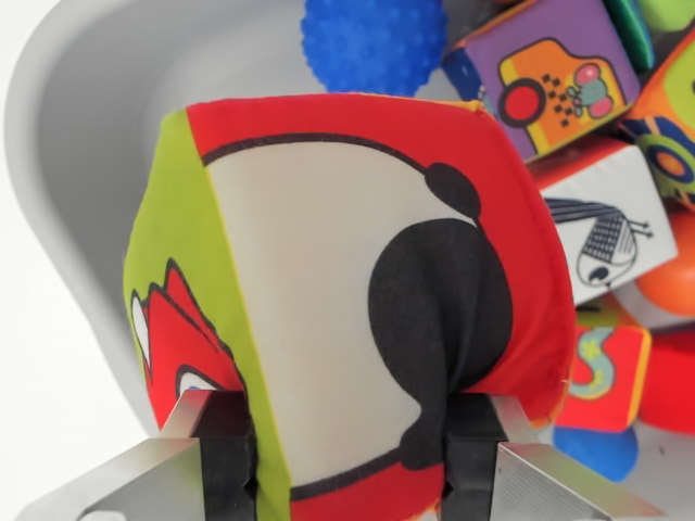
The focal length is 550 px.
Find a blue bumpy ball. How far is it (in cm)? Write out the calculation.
Location: (365, 46)
Endpoints: (303, 47), (443, 47)
Size in the image = 443 − 303 = 140 px
Physical size ≈ 8.7 cm
Distance from the camera = focal length × physical size / size in the image = 550 × 8.7 / 140 = 34.2 cm
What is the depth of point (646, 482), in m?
0.450
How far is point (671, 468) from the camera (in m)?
0.450
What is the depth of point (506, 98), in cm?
30.9
